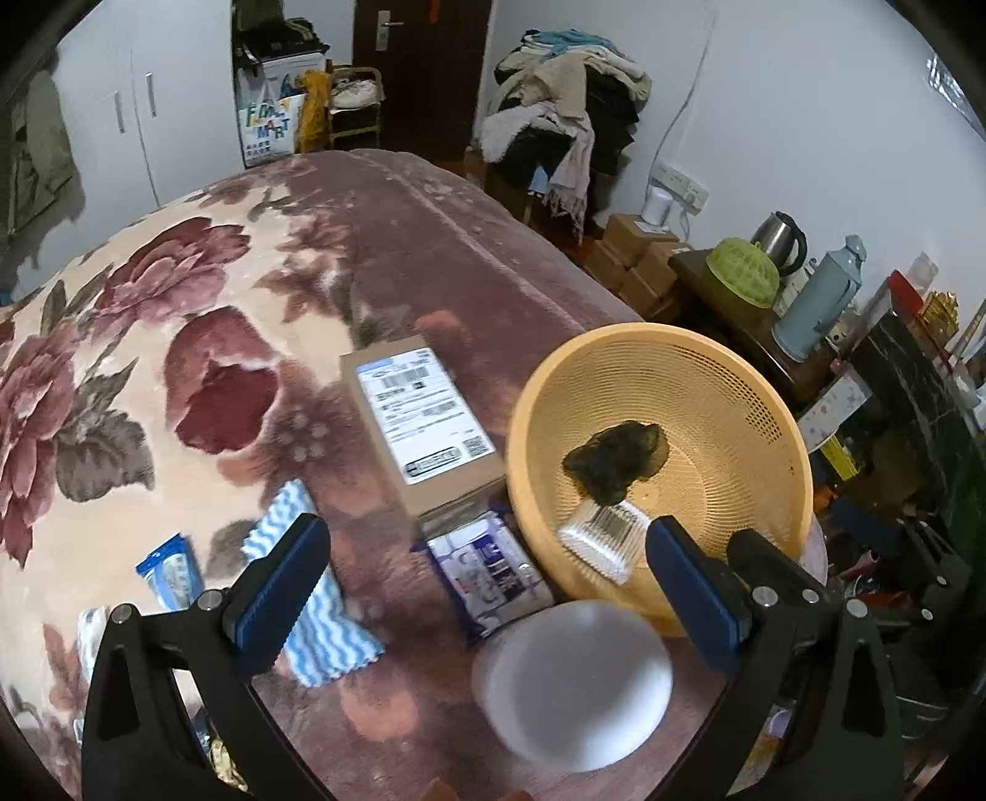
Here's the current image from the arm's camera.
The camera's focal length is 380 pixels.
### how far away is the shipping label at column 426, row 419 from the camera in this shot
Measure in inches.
12.2 inches.

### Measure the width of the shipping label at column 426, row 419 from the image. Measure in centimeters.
7.5 centimeters.

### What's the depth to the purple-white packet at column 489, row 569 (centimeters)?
29.3 centimeters.

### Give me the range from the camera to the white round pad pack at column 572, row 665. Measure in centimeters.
15.3 centimeters.

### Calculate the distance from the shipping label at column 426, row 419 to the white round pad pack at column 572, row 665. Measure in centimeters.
21.7 centimeters.

